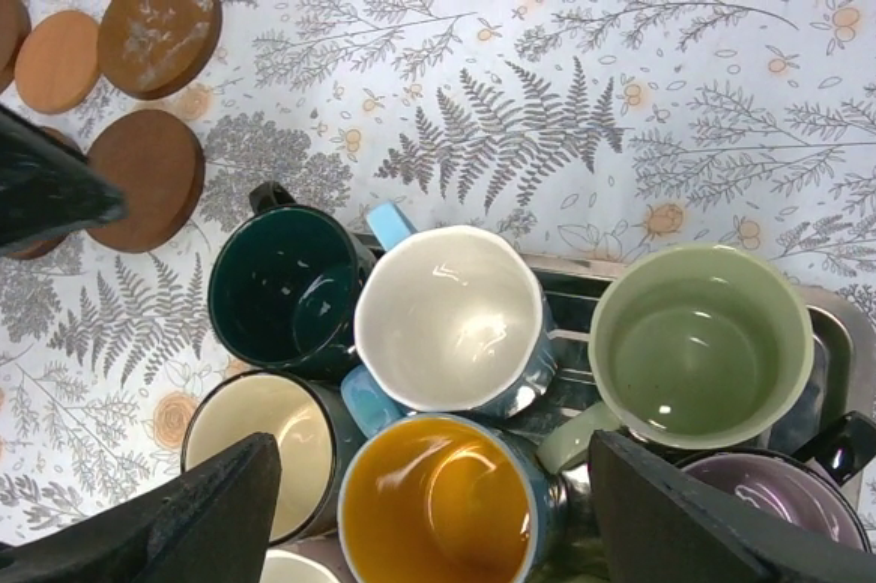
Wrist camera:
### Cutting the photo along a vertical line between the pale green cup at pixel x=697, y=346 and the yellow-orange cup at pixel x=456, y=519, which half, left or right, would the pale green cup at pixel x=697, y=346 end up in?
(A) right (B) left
A

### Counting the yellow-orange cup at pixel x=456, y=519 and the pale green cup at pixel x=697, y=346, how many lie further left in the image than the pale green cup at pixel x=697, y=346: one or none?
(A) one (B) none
A

